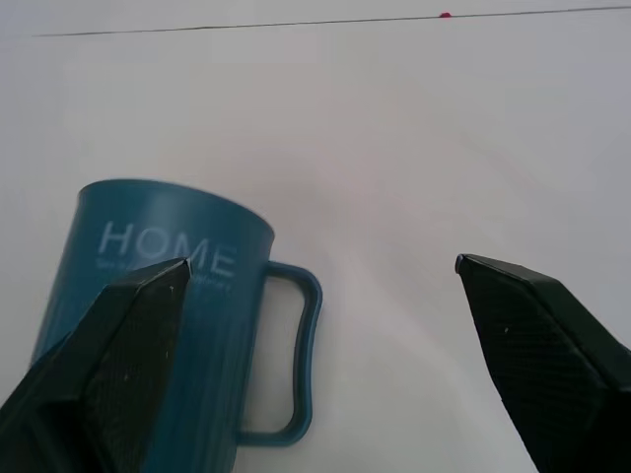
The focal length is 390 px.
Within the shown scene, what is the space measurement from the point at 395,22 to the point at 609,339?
26.8cm

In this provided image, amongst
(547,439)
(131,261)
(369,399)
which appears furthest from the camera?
(369,399)

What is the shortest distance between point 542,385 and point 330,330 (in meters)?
0.121

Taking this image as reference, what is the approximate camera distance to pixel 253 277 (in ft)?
0.481

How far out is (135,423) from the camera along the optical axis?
68 millimetres

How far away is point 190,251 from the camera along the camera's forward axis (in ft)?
0.425

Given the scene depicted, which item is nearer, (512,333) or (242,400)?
(512,333)

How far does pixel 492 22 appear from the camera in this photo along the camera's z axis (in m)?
0.259

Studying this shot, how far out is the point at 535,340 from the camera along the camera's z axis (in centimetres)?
6.9

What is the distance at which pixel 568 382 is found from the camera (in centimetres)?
6.2

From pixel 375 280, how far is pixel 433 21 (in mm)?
194

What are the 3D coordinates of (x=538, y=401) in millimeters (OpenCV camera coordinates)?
(41, 29, 68)

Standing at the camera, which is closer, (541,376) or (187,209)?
(541,376)

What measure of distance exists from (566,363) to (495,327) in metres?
0.021

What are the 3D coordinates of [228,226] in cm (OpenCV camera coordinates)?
(-2.9, -0.4, 13.9)

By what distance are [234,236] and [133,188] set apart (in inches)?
1.50

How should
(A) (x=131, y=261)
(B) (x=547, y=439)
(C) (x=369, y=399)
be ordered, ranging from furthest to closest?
(C) (x=369, y=399) → (A) (x=131, y=261) → (B) (x=547, y=439)

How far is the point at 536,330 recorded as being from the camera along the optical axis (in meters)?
0.068

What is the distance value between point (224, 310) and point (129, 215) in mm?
45

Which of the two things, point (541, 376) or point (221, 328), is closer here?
point (541, 376)

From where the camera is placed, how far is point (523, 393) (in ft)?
0.238

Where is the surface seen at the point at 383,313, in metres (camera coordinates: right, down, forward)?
(0.035, 0.037, 0.182)

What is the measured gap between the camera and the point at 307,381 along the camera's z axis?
0.168m
